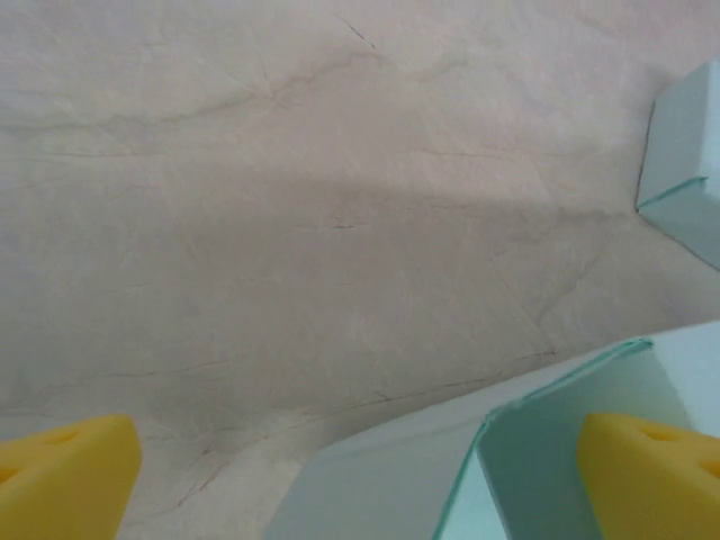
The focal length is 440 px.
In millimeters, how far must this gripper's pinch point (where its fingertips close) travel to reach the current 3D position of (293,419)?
92

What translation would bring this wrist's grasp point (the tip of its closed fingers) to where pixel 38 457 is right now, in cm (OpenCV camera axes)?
(-5.2, -0.5, -2.1)

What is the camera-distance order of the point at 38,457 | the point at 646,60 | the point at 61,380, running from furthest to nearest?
the point at 646,60
the point at 61,380
the point at 38,457

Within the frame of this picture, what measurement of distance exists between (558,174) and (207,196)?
0.201 m

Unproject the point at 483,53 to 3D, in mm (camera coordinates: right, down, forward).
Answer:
(80, -134, 270)

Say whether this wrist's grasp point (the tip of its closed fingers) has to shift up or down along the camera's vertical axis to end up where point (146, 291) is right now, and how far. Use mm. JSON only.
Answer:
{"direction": "up", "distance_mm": 27}

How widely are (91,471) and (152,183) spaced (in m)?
0.133

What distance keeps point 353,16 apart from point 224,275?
0.165 m

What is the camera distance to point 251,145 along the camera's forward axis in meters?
0.203

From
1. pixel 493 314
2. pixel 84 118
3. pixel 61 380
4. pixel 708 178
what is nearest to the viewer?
pixel 61 380

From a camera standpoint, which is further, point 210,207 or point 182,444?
point 210,207

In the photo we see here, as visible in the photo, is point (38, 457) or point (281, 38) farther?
point (281, 38)

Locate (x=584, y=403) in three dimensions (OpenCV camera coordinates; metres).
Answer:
(0.051, 0.029, 0.097)

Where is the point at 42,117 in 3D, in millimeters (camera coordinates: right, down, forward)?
(-125, -62, 176)

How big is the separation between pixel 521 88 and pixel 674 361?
22.5 centimetres

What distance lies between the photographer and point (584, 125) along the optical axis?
0.284 meters

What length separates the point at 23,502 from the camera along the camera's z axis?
6.3cm

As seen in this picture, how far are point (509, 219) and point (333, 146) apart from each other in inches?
4.07

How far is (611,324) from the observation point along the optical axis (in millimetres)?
246

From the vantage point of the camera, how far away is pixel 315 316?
0.192 m

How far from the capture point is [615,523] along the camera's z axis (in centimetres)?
8.2

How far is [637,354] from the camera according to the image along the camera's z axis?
9.3 centimetres

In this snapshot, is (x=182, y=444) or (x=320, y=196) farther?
(x=320, y=196)

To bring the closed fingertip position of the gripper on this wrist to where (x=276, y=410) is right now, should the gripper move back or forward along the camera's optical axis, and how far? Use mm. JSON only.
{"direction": "forward", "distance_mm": 83}

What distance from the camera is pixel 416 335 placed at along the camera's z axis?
0.672 ft

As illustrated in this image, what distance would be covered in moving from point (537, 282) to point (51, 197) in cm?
22.9

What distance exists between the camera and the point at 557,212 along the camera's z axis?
25.5 cm
